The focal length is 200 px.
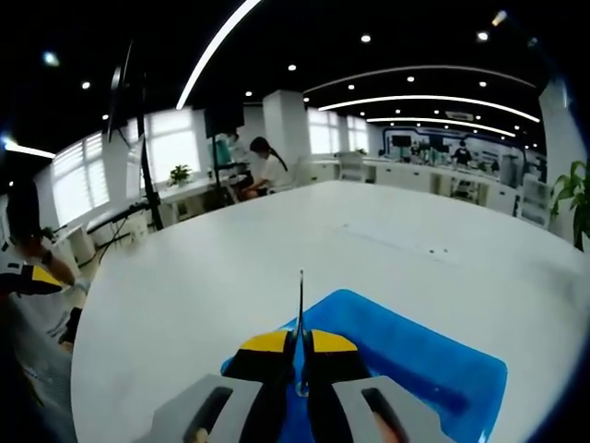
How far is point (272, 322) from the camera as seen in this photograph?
0.648ft

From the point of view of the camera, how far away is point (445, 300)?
18.2 centimetres

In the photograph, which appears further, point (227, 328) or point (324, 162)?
point (324, 162)

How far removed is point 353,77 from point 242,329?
168.60 inches

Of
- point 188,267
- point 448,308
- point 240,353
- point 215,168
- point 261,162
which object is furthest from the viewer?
point 261,162

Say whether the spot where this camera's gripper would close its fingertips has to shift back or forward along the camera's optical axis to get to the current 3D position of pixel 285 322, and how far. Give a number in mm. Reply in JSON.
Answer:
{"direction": "forward", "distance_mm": 71}

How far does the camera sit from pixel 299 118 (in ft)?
12.52

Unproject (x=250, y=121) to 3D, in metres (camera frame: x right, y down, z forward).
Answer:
(-1.187, -2.899, 4.215)

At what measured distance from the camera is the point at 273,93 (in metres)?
3.43

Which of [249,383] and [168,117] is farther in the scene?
[168,117]

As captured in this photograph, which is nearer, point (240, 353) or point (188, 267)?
point (240, 353)

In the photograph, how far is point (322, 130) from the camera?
503.4 cm

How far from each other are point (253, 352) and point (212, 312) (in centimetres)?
16.9

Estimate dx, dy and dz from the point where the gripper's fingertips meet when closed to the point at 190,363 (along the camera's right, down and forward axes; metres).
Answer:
(-0.110, 0.064, 0.017)

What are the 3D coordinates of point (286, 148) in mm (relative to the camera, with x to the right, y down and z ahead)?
(-237, -1880, 3864)

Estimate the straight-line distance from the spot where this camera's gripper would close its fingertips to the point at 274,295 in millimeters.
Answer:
118

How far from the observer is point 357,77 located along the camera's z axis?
275.0cm

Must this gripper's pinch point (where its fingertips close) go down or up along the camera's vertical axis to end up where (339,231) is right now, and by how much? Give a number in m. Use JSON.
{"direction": "up", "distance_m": 0.073}

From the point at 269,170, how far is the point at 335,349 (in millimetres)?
2124

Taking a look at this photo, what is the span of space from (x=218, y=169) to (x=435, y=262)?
5.945 feet

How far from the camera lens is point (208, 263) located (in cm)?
32.6

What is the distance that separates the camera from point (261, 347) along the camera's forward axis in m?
0.08

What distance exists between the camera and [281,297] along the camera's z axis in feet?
0.77

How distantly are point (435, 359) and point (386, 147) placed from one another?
258.22 inches

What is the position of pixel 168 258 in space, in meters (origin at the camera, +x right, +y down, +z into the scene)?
(-0.278, 0.049, 0.353)

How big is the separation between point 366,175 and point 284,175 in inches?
52.29

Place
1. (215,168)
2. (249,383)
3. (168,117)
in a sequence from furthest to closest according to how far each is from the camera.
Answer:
(168,117)
(215,168)
(249,383)
